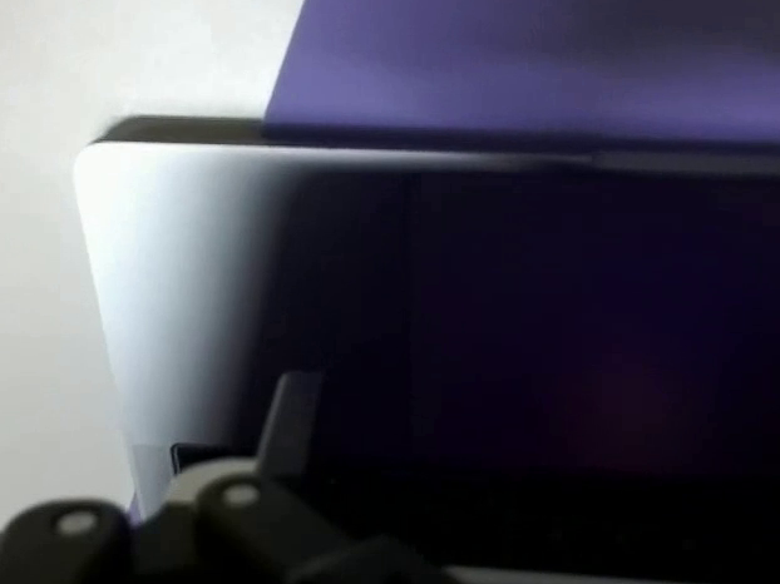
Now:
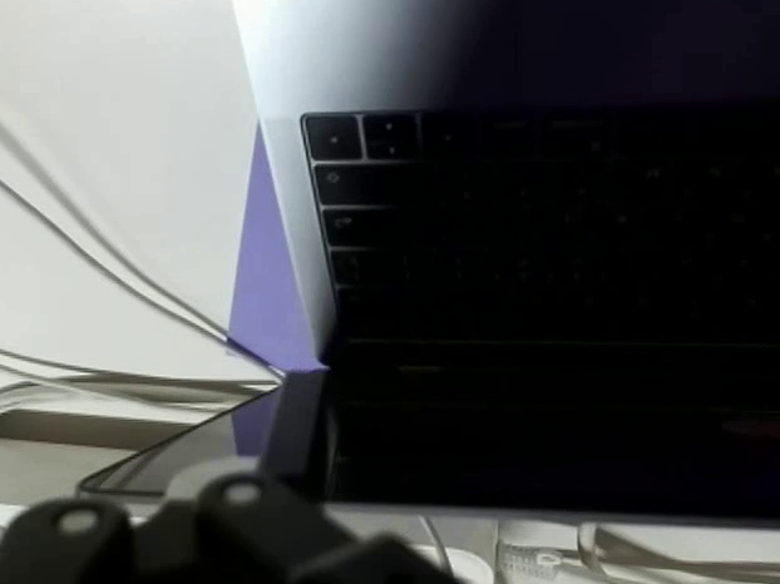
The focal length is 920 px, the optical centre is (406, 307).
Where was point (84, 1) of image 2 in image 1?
out of view
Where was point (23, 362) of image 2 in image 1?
out of view
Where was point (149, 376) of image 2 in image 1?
out of view
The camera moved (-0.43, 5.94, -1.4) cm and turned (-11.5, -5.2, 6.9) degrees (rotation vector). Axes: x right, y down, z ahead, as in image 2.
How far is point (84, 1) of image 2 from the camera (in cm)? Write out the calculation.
Match in image 1: out of view, so can't triangulate
Estimated depth: about 28.9 cm
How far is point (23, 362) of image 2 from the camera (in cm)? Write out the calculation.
Match in image 1: out of view, so can't triangulate
Estimated depth: about 41.2 cm
